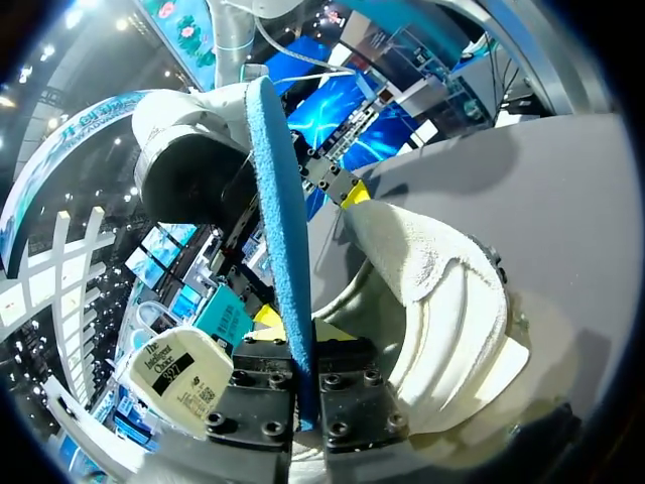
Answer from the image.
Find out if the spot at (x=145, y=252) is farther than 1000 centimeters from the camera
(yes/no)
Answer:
no
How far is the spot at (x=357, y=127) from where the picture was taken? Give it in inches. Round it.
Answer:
89 inches
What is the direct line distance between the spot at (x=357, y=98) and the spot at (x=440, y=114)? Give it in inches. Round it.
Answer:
44 inches
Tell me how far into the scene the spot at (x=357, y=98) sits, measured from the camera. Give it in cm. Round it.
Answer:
204 centimeters
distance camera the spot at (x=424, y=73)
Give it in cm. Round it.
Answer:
143 centimeters
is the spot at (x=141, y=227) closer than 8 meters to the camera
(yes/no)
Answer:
yes
